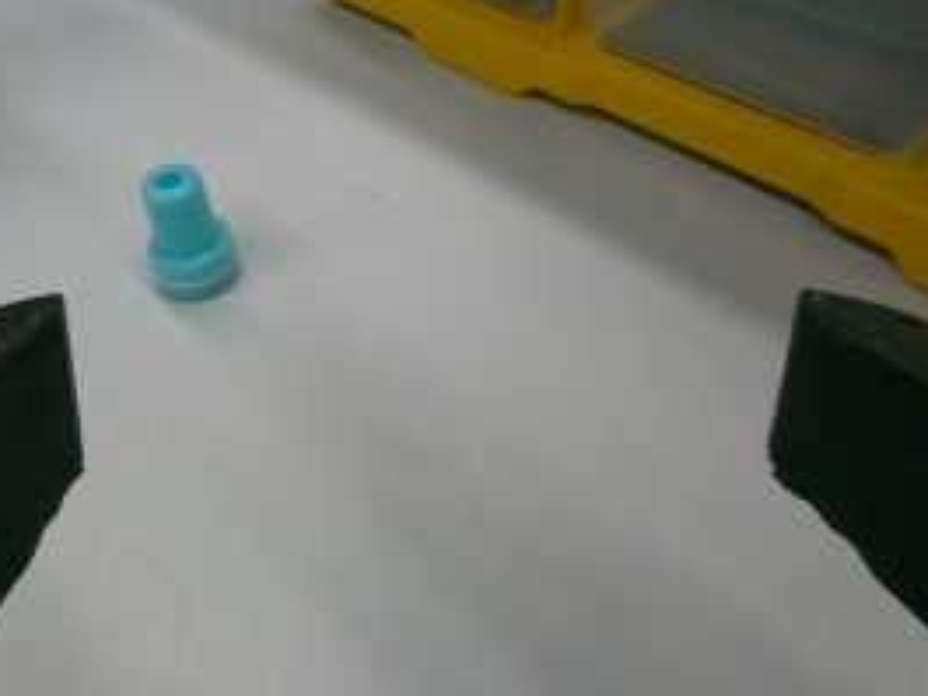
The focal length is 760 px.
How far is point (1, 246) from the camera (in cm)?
25.2
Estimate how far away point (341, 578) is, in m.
0.165
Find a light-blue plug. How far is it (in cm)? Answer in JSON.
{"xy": [190, 250], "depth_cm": 21.8}
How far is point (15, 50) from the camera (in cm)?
34.7
